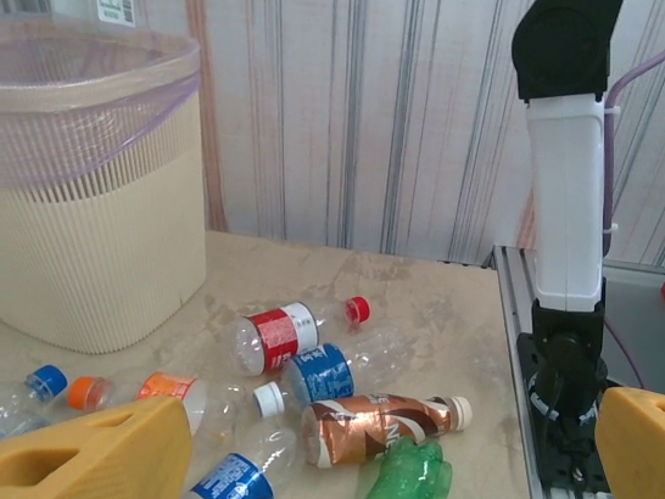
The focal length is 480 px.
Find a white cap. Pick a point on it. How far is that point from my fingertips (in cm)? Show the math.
Where the fingertips would meet: at (388, 412), depth ≈ 9.4 cm
White cap: at (269, 399), depth ≈ 44.3 cm
Ahead = object depth - fingertip depth = 44.3 - 9.4 = 34.9 cm
Right of the fingertips ≈ -10.8 cm
Down from the fingertips ≈ 11.6 cm
Distance = √(ahead² + right² + down²) = √(34.9² + (-10.8)² + 11.6²) = 38.3 cm
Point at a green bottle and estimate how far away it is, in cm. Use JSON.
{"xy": [407, 497], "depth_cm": 36.1}
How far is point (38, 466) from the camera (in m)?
0.072
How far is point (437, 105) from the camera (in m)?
0.682
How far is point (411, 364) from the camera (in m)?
0.554
